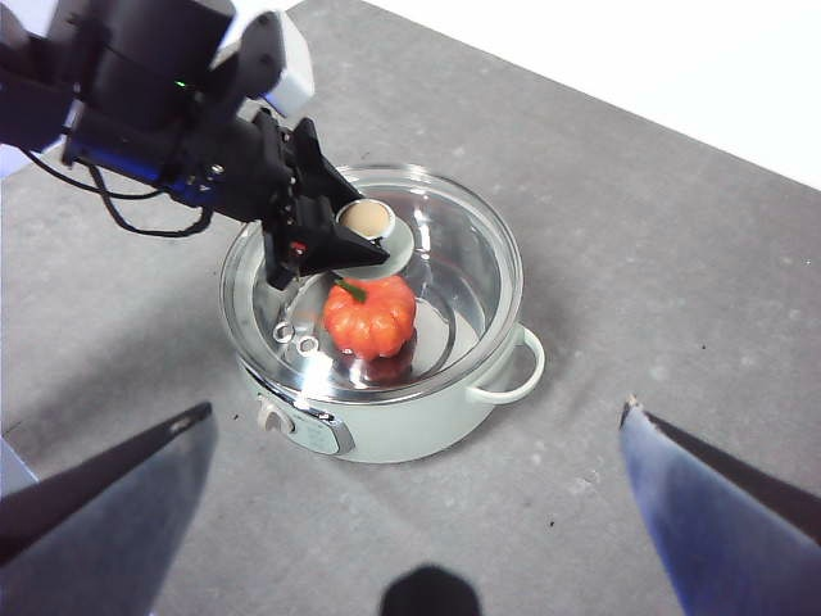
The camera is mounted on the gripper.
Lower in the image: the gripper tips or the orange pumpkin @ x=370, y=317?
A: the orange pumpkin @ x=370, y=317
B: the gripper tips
B
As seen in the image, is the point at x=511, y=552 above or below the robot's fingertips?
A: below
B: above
A
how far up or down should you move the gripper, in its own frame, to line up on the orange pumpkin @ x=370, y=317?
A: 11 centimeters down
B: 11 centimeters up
A
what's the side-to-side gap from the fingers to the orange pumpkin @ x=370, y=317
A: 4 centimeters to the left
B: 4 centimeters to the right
A
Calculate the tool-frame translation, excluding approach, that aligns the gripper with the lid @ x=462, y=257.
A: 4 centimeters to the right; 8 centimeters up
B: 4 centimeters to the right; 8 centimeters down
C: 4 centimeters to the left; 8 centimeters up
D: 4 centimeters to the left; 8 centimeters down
B
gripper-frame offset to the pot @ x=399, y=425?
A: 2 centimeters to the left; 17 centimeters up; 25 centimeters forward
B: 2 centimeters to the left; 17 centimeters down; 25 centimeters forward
B
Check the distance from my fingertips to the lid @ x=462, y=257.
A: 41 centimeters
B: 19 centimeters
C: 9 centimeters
A
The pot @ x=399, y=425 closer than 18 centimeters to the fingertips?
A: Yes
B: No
B
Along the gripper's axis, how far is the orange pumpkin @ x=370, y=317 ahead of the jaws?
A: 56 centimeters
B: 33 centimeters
B
